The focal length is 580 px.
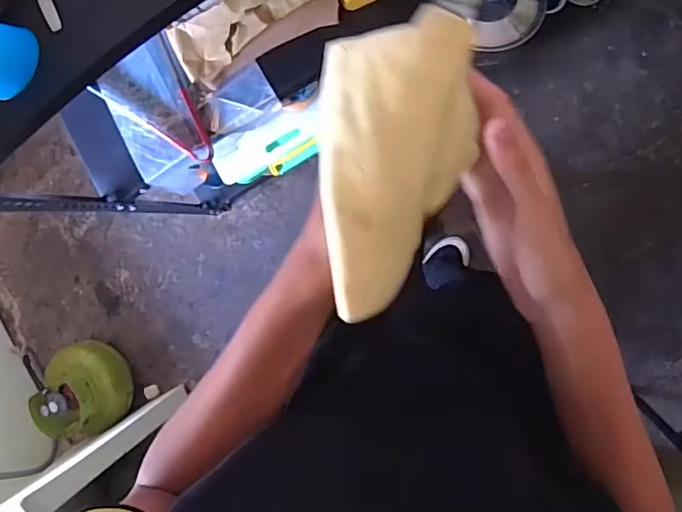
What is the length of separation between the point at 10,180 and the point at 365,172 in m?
1.659

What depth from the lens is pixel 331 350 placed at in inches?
18.31

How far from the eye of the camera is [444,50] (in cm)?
29.6

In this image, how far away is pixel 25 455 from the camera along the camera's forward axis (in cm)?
125.8

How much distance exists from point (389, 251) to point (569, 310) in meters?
0.123

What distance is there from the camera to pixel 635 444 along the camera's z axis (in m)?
0.352

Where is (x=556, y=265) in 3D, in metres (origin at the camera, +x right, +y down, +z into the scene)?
(0.127, 0.003, 0.330)

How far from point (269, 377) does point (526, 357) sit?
0.682ft

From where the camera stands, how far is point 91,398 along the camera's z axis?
54.42 inches

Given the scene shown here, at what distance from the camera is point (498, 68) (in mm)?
1418

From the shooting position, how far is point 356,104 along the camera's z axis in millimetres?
307

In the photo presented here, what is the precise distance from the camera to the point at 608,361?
1.146 ft

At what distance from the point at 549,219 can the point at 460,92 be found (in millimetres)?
89

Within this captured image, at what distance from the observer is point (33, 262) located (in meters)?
1.673

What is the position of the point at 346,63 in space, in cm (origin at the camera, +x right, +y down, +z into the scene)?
(0.2, -10.8, 31.3)

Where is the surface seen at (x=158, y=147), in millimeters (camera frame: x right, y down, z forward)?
(-304, -188, 935)
